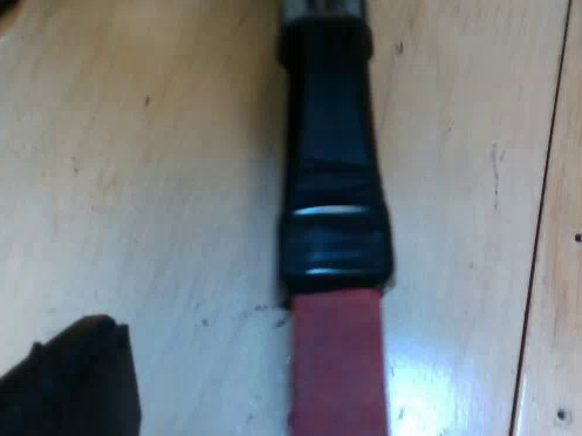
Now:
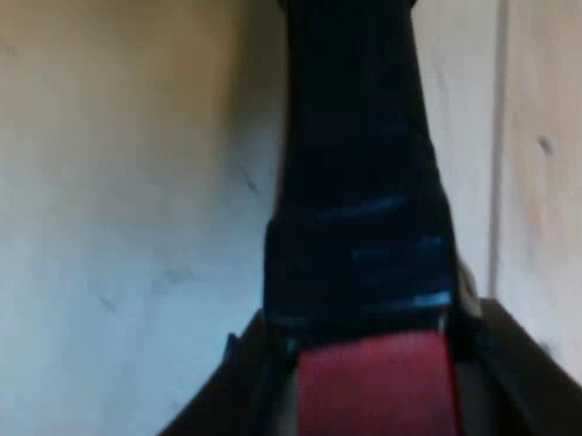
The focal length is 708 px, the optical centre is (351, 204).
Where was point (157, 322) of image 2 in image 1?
[238, 345]
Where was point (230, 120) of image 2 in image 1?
hidden
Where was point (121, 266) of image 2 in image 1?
[213, 295]
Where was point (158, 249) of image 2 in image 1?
[245, 284]
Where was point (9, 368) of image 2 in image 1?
hidden
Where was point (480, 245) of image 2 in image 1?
[514, 317]
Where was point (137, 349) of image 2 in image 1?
[219, 366]
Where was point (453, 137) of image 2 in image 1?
[500, 222]
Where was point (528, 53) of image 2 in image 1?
[572, 158]
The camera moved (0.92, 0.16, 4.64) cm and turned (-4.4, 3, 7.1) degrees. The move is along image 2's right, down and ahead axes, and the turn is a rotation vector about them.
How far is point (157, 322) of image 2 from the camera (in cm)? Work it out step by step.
In image 1: (238, 345)
Lens distortion: small
Without the rotation = (238, 345) rotated by (4.4, -3, -7.1) degrees = (216, 305)
Parallax in x = 216 − 157 = 59 px
Pixels from centre = 216 − 351 = -135 px
Depth = (focal length × move right − pixels from centre × move ahead) ÷ parallax = (708 × 0.92 − (-135) × 4.64) ÷ 59 = (651.36 − (-626.4)) ÷ 59 = 1277.76 ÷ 59 = 21.7 cm
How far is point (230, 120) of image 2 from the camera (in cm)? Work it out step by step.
In image 1: hidden, so can't triangulate
Estimated depth ≈ 24.6 cm
